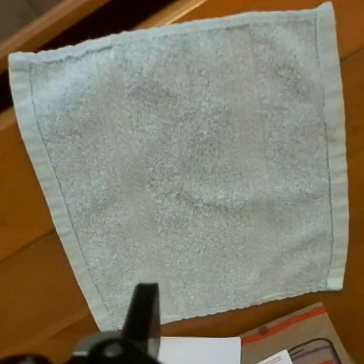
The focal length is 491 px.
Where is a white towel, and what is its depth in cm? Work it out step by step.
Pixel: (197, 164)
Endpoints: (42, 189), (346, 151)
Size in pixels = √((346 - 42)² + (189 - 151)²) = 306 px
Actual size ≈ 23.3 cm
Distance = focal length × actual size / size in pixels = 491 × 23.3 / 306 = 37.4 cm
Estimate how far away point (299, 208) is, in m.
0.40
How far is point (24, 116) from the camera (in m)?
0.34
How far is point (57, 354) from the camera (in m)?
0.44
